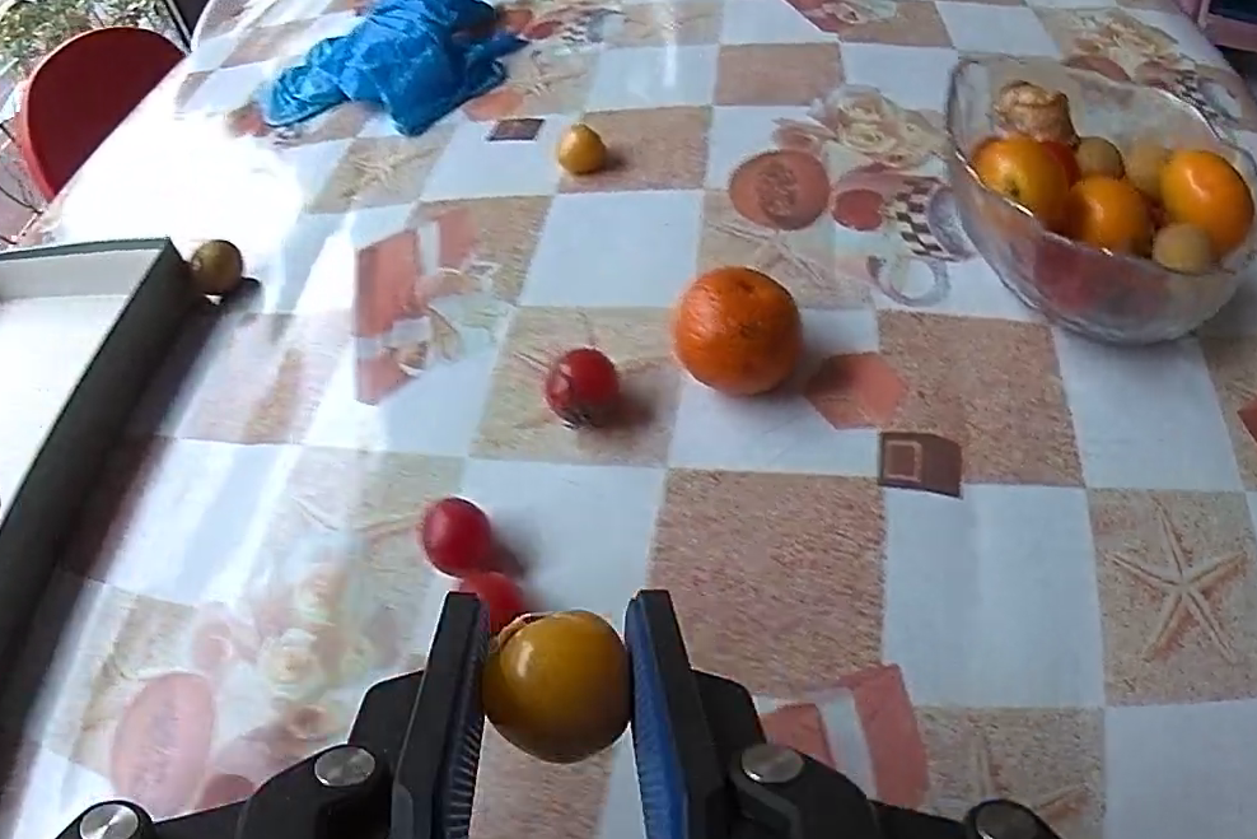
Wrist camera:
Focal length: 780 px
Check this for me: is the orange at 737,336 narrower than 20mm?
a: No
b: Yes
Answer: a
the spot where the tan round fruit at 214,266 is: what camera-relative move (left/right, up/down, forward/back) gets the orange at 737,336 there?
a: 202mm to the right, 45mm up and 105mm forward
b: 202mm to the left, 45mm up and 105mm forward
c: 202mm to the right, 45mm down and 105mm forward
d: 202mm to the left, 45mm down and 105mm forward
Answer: b
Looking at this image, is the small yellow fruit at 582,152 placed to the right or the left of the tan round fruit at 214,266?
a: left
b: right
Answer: b
